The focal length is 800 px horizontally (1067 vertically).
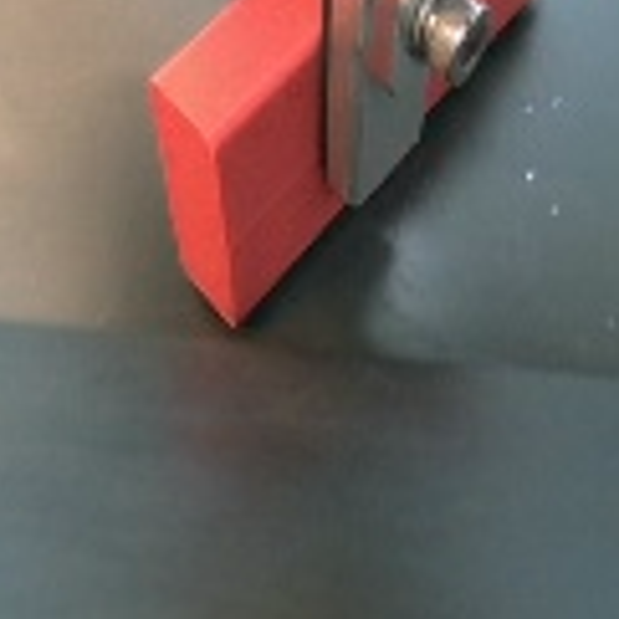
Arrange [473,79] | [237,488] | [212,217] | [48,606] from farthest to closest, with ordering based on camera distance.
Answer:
[473,79] → [212,217] → [237,488] → [48,606]

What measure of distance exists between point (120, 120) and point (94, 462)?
8.1 cm

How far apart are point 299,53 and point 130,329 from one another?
0.052 m

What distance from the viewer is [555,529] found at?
0.099 m

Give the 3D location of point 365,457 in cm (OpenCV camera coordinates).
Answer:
(0.8, 1.5, 10.9)

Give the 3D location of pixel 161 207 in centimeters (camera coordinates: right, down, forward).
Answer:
(-3.0, -1.6, 16.1)

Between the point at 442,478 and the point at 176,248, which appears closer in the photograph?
the point at 442,478

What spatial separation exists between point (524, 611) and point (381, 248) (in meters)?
0.082

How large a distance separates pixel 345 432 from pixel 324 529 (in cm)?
2.1

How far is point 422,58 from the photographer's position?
0.123 metres

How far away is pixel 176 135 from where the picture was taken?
0.125 meters

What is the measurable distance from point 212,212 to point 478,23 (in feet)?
0.153

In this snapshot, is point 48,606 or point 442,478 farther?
point 442,478

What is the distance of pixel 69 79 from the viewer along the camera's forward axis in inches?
6.75

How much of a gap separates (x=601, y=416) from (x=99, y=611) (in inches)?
3.29

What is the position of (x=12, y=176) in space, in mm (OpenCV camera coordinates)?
(-61, -21, 162)

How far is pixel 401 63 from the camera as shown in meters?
0.127

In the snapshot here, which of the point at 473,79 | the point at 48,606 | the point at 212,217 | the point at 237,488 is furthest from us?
the point at 473,79

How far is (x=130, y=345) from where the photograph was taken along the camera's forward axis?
133 millimetres

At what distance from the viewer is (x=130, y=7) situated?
0.591 ft

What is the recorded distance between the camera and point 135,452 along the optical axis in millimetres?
106

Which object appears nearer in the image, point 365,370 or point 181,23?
point 365,370

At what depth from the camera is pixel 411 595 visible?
0.283ft
